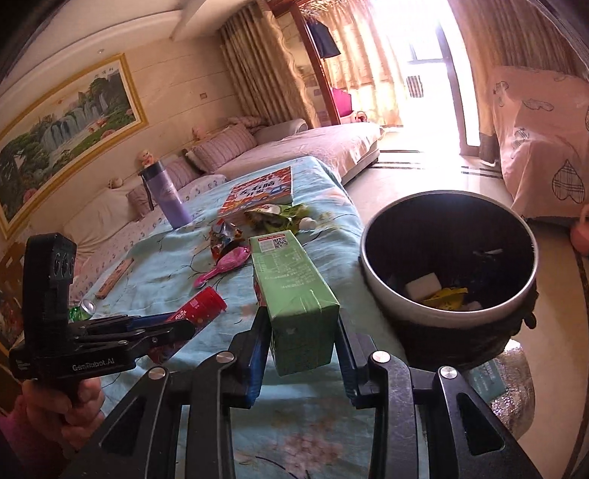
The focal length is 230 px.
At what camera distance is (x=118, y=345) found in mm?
102

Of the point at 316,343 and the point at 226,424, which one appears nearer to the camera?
the point at 226,424

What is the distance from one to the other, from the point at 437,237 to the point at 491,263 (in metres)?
0.089

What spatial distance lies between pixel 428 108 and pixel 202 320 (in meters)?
3.543

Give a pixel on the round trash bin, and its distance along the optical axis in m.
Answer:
(450, 315), 0.133 m

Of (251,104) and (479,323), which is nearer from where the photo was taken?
(479,323)

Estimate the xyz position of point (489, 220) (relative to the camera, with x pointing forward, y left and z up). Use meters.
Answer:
(0.214, -0.244, 0.029)

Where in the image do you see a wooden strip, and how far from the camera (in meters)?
(115, 277), 0.488 meters

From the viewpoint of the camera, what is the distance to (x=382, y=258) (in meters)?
0.268

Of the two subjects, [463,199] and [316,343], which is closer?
[316,343]

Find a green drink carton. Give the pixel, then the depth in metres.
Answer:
(295,293), 0.108 metres

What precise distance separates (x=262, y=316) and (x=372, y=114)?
378.6cm

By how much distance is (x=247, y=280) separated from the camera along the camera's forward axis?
0.295 m

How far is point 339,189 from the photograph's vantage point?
0.439 m

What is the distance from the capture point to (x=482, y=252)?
220mm

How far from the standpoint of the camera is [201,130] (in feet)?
7.889

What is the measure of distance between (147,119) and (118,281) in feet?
7.638

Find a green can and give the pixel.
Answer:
(83, 309)

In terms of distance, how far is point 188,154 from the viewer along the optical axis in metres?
2.154

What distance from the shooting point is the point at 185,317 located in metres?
0.178

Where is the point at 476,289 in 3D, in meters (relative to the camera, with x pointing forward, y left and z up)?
(0.228, -0.236, -0.061)
